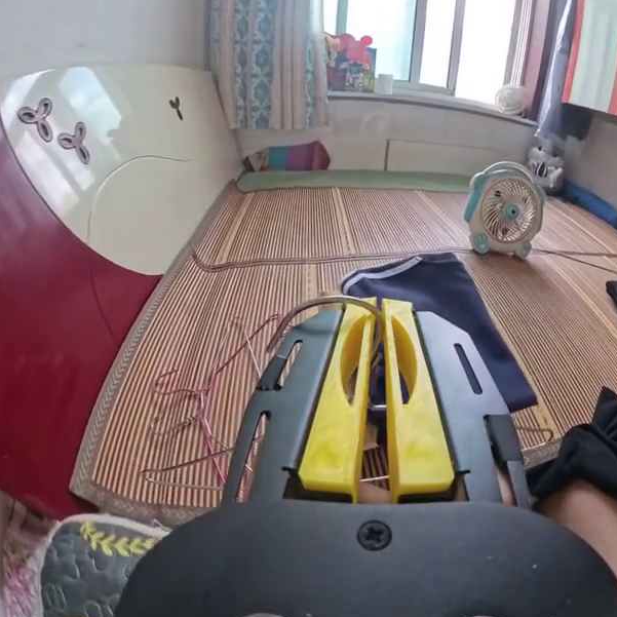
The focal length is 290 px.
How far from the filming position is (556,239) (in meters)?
0.972

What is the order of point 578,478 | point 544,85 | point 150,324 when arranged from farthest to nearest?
point 544,85 > point 150,324 > point 578,478

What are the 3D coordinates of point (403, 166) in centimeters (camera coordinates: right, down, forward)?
(59.2, -94.9, 171.1)

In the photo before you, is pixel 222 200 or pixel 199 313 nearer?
pixel 199 313

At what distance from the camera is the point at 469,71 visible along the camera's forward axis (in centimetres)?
148.2

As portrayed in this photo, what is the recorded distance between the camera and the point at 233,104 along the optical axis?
1.401 metres

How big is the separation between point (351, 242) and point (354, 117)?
106.9 centimetres

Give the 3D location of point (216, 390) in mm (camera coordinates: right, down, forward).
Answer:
(-193, 163, 572)

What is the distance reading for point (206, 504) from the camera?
1.297 feet

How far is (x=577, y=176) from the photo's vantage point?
1.370 metres

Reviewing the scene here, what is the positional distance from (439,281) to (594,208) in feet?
5.965

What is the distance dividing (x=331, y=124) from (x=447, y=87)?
3.179 ft

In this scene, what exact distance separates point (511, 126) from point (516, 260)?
1.420 meters

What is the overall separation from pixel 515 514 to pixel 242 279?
87.4 cm

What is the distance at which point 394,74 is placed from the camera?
4.998ft

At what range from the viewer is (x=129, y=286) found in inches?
23.72

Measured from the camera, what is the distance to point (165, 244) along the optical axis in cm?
78.0

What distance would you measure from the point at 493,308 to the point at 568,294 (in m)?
0.349

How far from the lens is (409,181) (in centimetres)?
156.8

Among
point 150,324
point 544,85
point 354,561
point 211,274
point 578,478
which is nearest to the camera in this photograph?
point 354,561

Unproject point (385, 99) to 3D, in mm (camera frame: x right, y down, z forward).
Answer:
(396, -1277, 1448)

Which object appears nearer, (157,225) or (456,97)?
(157,225)
